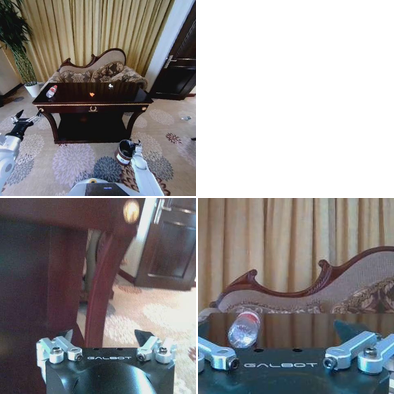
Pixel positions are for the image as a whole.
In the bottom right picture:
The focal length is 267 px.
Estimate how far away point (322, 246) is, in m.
2.593
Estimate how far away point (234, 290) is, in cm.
210.2
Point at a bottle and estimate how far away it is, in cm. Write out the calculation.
Position in the image: (242, 330)
Endpoints: (232, 324), (257, 335)
Apparent span = sqrt((257 - 232)^2 + (335 - 324)^2) = 27 px
Real span ≈ 6.1 cm
Depth = focal length * real span / apparent span = 267 * 6.1 / 27 = 60.3 cm
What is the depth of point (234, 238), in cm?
265.3
